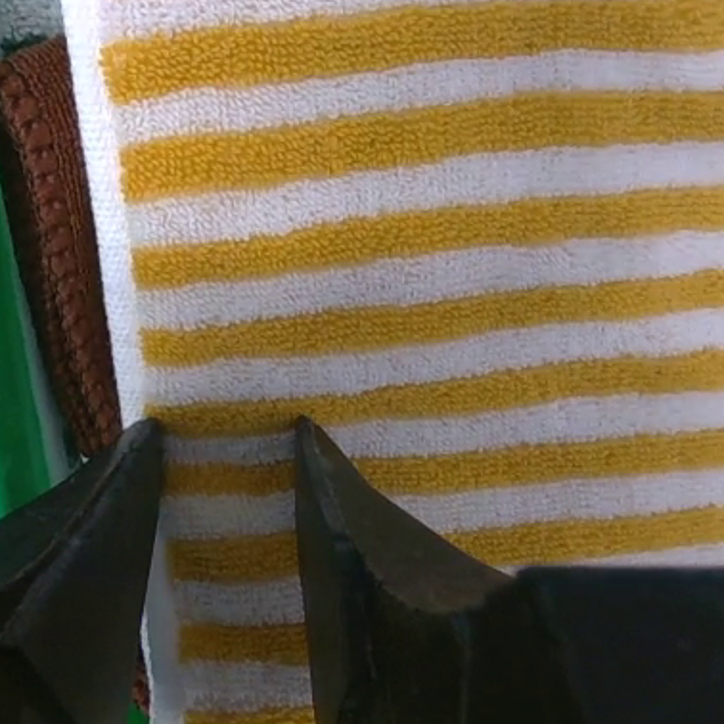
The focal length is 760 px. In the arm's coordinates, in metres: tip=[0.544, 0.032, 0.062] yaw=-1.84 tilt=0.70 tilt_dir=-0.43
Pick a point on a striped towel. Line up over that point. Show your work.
Striped towel: pixel (472, 173)
Going straight down, the gripper lands at: (223, 440)
Offset right in the picture ≈ 0.046 m
Offset up in the picture ≈ 0.052 m
Picture right, in the arm's axes = (cos(yaw), sin(yaw)) = (cos(-1.84), sin(-1.84)) = (-0.266, -0.964)
Picture up, in the arm's axes = (-sin(yaw), cos(yaw)) = (0.964, -0.266)
Move = offset right · picture right + offset up · picture up = 0.046 · (-0.266, -0.964) + 0.052 · (0.964, -0.266) = (0.038, -0.058) m
New position = tip + move = (0.544, 0.032) + (0.038, -0.058) = (0.582, -0.026) m
Length of the move = √(0.038² + (-0.058)²) = 0.069 m
Lined up already (within 0.02 m)? 0.069 ≥ 0.02, so no
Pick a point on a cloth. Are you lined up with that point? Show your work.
Cloth: pixel (25, 87)
Going straight down, the gripper lands at: (223, 440)
Offset right in the picture ≈ -0.035 m
Offset up in the picture ≈ 0.067 m
Picture right, in the arm's axes = (cos(yaw), sin(yaw)) = (cos(-1.84), sin(-1.84)) = (-0.266, -0.964)
Picture up, in the arm's axes = (-sin(yaw), cos(yaw)) = (0.964, -0.266)
Move = offset right · picture right + offset up · picture up = -0.035 · (-0.266, -0.964) + 0.067 · (0.964, -0.266) = (0.074, 0.016) m
New position = tip + move = (0.544, 0.032) + (0.074, 0.016) = (0.618, 0.048) m
Length of the move = √(0.074² + 0.016²) = 0.076 m
Lined up (within 0.02 m)? 0.076 ≥ 0.02, so no
